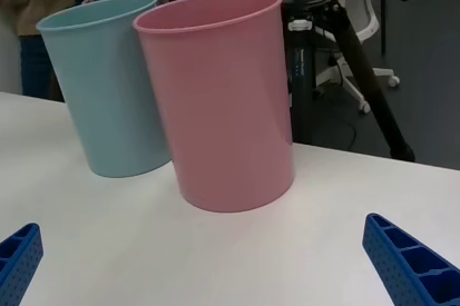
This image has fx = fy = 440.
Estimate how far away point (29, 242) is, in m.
0.141
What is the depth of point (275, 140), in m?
0.481
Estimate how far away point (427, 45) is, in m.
2.945
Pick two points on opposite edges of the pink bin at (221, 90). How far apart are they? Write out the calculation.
Actual span ≈ 14.2 cm
Edges: (159, 106), (287, 97)
Span in pixels = √((287 - 159)² + (106 - 97)²) = 128 px
